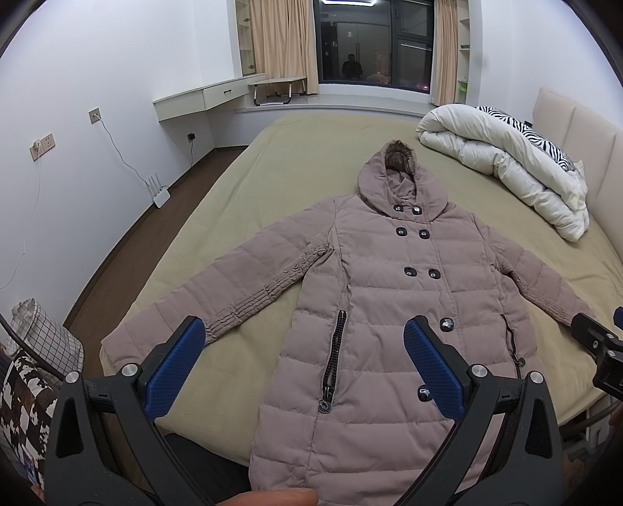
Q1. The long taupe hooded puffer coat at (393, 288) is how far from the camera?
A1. ~0.4 m

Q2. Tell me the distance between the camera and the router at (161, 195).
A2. ~1.6 m

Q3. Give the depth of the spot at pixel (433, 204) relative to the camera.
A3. ~0.5 m

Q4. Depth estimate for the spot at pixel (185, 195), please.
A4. ~1.7 m

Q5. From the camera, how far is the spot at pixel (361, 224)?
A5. ~0.5 m

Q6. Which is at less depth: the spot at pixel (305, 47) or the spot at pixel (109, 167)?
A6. the spot at pixel (109, 167)

